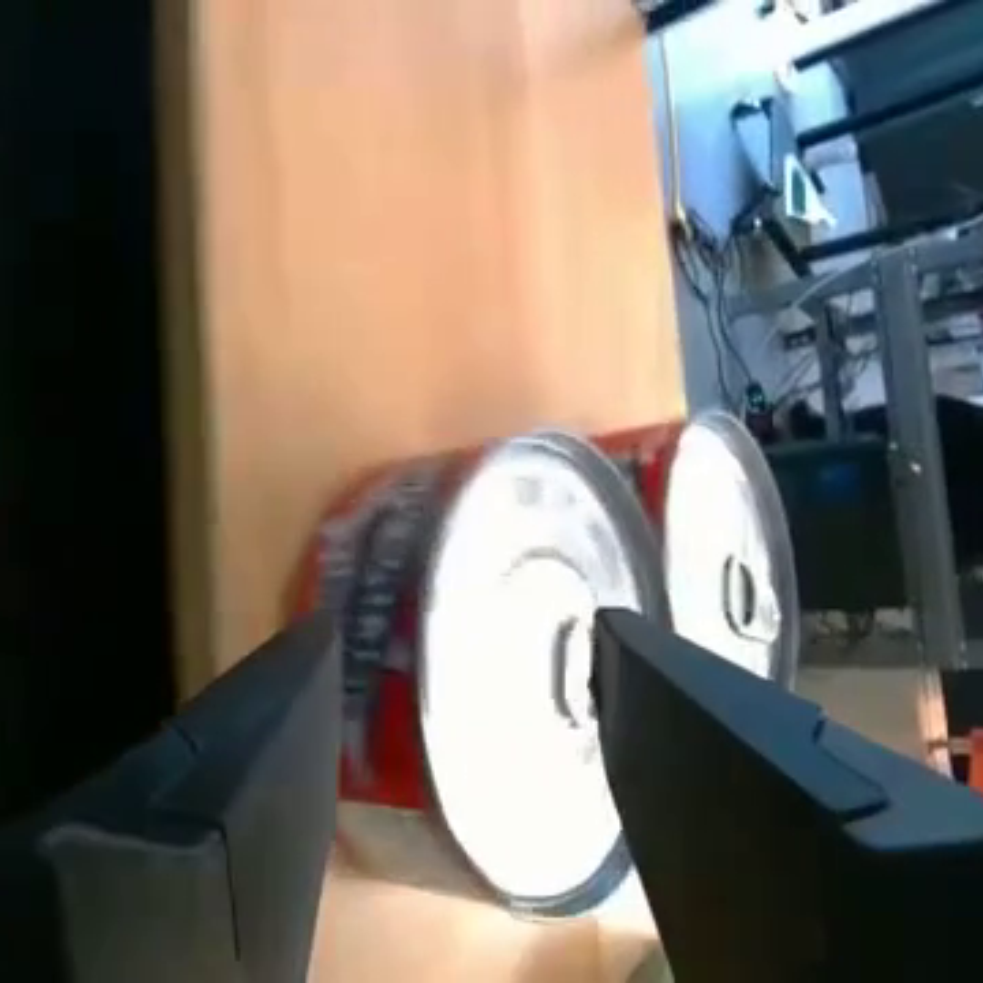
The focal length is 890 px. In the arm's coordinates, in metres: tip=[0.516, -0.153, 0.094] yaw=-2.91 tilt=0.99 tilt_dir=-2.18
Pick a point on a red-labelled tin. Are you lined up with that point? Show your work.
Red-labelled tin: at (503, 670)
Going straight down, the gripper lands at: (77, 663)
Gap right in the image ≈ 0.033 m
Gap up in the image ≈ -0.003 m
Image right, in the arm's axes = (cos(yaw), sin(yaw)) = (cos(-2.91), sin(-2.91)) = (-0.973, -0.230)
Image up, in the arm's axes = (-sin(yaw), cos(yaw)) = (0.230, -0.973)
Move = gap right × image right + gap up × image up = 0.033 × (-0.973, -0.230) + (-0.003) × (0.230, -0.973) = (-0.033, -0.005) m
Target = tip + move = (0.516, -0.153) + (-0.033, -0.005) = (0.483, -0.158) m
Length of the move = √((-0.033)² + (-0.005)²) = 0.033 m
Lined up (within 0.02 m)? 0.033 ≥ 0.02, so no
